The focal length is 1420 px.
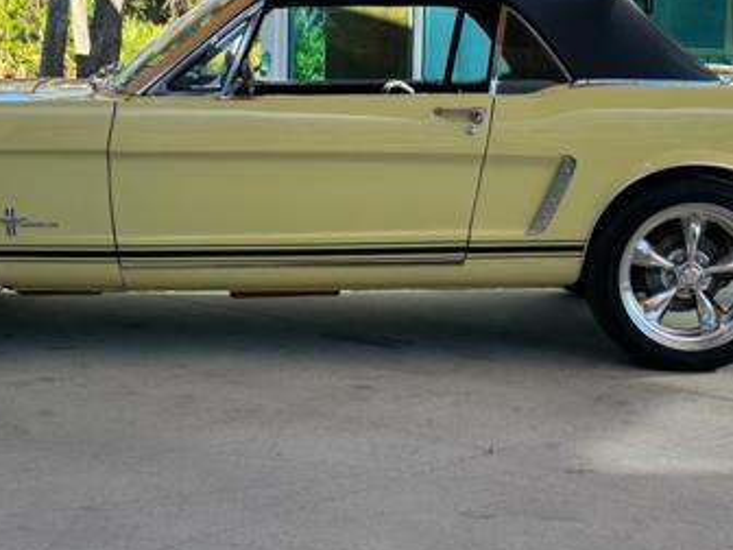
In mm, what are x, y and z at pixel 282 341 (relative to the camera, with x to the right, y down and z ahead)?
(-385, 304, 6496)

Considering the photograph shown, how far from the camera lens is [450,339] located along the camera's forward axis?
660cm

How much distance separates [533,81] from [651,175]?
620 millimetres

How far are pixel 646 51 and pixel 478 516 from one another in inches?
101

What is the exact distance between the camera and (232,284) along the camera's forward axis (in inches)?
231

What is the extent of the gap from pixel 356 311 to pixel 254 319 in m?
0.56

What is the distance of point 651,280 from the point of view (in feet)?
19.8

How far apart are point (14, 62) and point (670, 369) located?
22082 millimetres

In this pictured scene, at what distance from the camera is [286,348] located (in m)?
6.37

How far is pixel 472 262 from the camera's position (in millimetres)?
5877

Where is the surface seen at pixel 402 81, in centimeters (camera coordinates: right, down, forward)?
(16, -84, 617)

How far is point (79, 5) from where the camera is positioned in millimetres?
30722

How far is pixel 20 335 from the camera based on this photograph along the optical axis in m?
6.56

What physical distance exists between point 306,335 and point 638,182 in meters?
1.72

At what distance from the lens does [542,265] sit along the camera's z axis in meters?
5.90

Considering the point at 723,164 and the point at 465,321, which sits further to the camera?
the point at 465,321

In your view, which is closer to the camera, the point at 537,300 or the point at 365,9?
the point at 365,9

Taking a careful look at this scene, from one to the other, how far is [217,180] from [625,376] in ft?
6.18

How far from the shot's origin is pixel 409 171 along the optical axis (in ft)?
19.0

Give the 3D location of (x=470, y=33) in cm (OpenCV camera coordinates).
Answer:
(45, -105, 615)

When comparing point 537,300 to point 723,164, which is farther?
point 537,300
